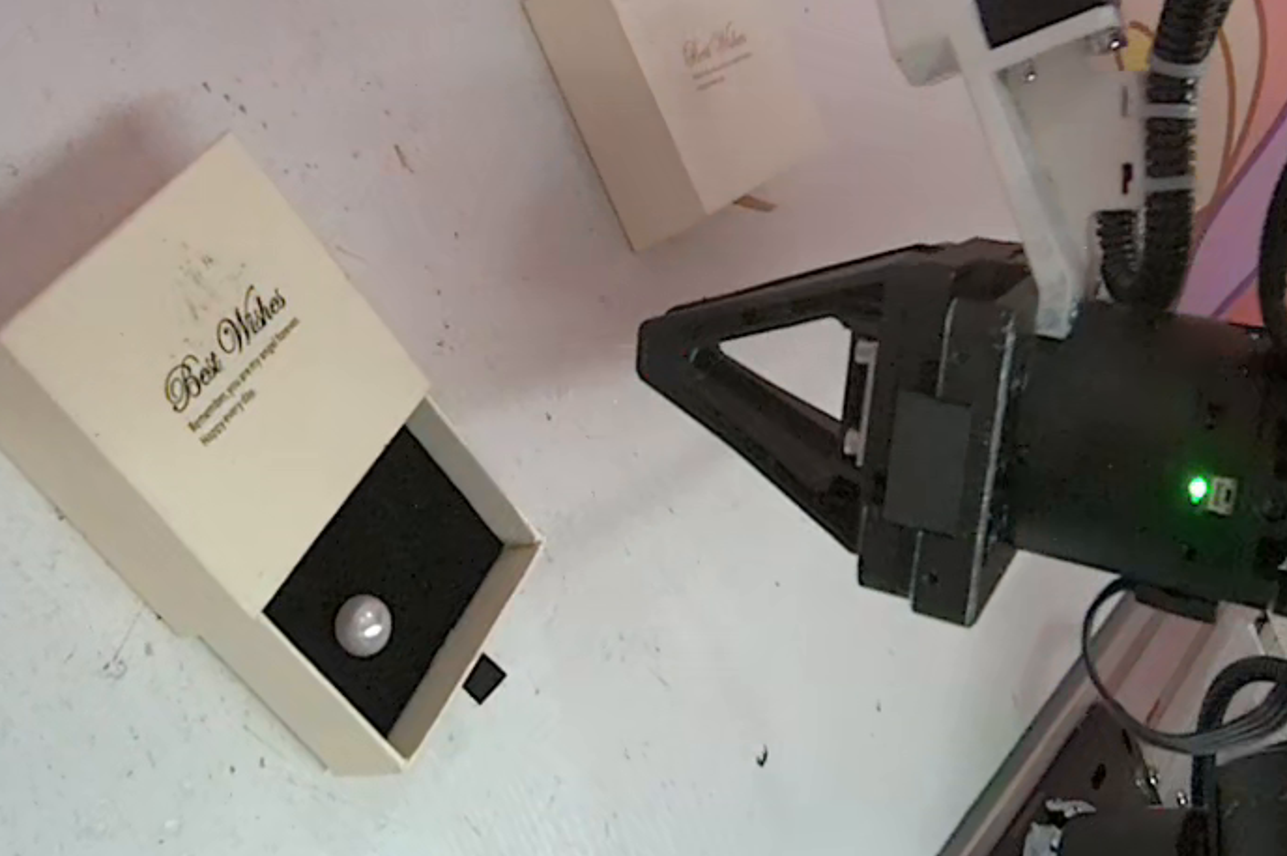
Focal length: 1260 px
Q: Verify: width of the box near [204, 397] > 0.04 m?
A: yes
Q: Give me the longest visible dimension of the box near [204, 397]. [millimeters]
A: 134 mm.
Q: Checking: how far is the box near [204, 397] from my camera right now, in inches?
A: 11.1 in, roughly.
